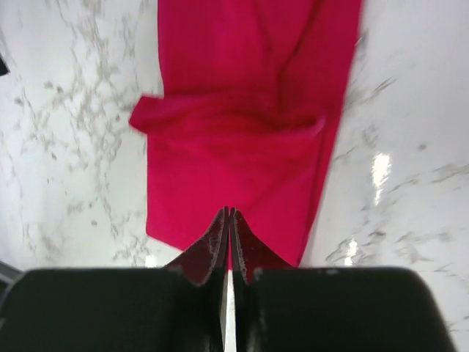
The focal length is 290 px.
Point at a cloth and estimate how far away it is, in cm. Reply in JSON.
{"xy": [242, 128], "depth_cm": 24.7}
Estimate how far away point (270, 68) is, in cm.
23.8
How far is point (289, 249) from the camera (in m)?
0.26
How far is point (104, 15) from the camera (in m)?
0.30
